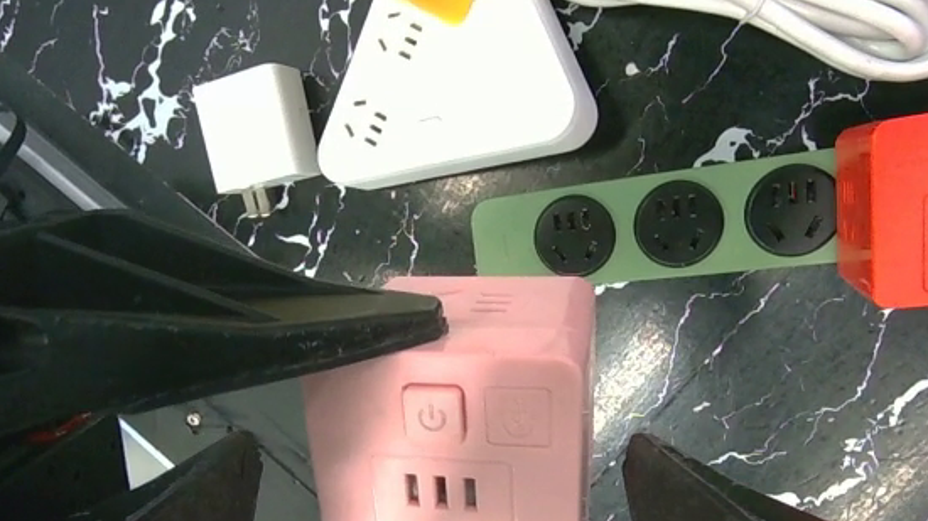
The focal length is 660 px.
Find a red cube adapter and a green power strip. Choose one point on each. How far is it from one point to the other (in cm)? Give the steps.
Red cube adapter: pixel (908, 186), depth ≈ 20.1 cm
Green power strip: pixel (507, 223), depth ≈ 30.8 cm
Offset in the image plane ≈ 11.5 cm
Depth offset = 30.8 − 20.1 = 10.7 cm
Straight-line distance = √(offset in the image plane² + depth offset²) = √(11.5² + 10.7²) = 15.7 cm
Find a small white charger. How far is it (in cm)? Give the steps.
Pixel: (252, 110)
Opposite edges: (243, 71), (269, 184)
Size in pixels = √((269 − 243)² + (184 − 71)²) = 116 px
Real size ≈ 5.7 cm
Depth = focal length × real size ÷ size in pixels = 660 × 5.7 ÷ 116 = 32.4 cm
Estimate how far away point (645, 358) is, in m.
0.331
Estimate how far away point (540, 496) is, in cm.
13.7
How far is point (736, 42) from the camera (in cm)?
28.3
